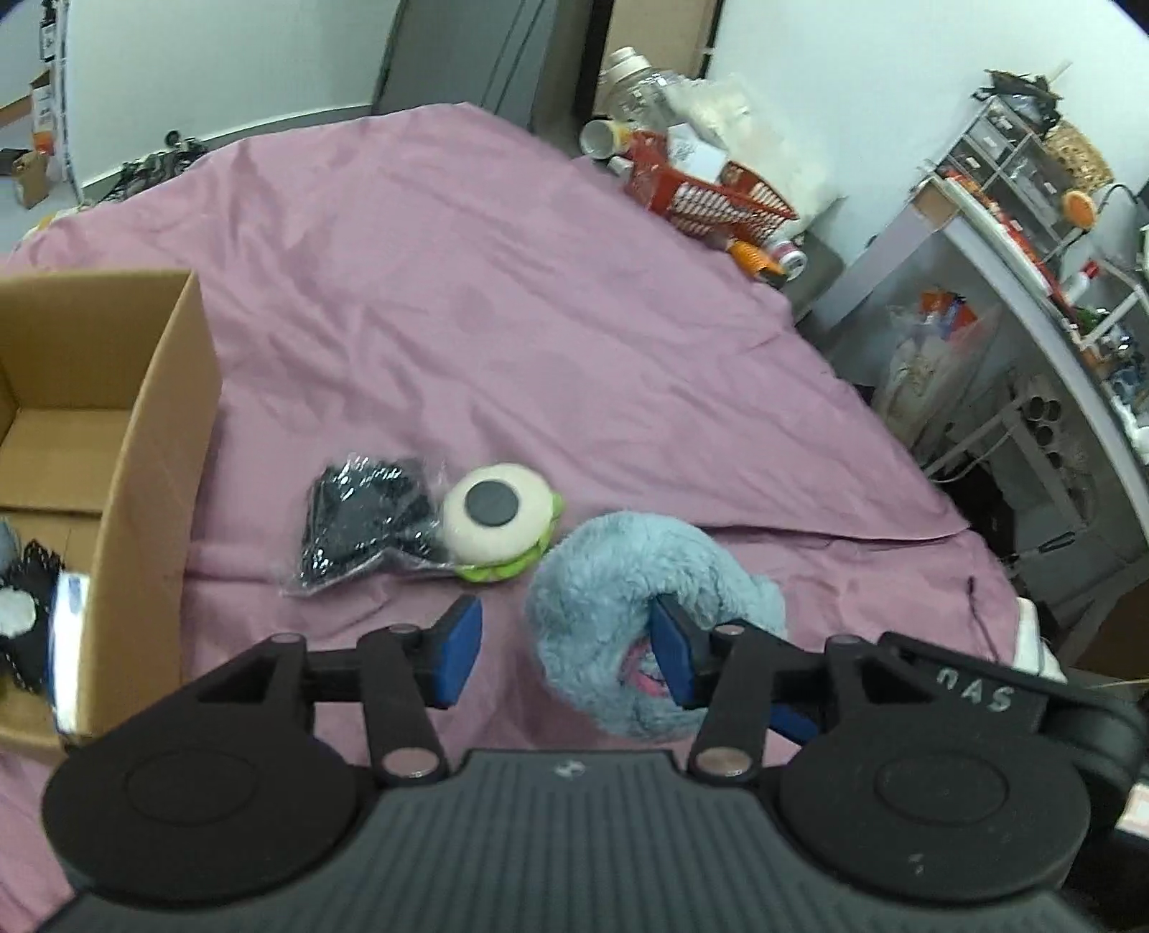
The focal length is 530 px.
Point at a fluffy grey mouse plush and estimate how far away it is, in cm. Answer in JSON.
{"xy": [592, 591], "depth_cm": 14.9}
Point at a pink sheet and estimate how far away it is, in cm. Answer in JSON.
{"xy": [424, 283], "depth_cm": 33.6}
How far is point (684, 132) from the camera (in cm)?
54.1
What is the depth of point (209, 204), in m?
0.302
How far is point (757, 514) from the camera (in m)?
0.311
